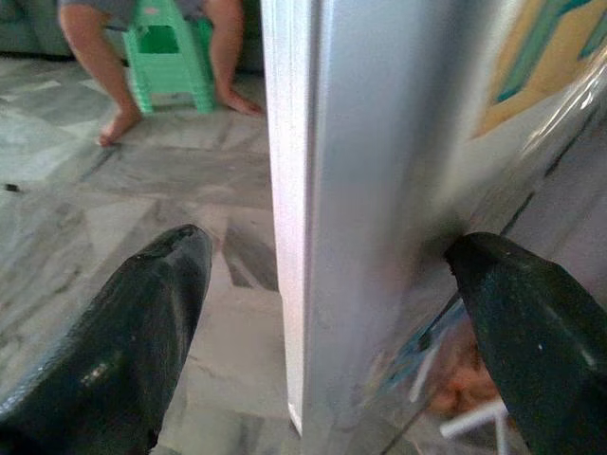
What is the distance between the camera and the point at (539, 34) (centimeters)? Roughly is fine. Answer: About 6 centimeters
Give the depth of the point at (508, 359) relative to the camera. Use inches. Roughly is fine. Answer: About 3 inches
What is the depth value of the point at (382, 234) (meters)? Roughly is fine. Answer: About 0.08 meters
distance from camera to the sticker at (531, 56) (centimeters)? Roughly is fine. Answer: About 6 centimeters
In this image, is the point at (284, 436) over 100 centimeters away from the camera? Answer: No
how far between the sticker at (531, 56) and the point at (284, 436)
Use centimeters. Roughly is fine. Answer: About 89 centimeters
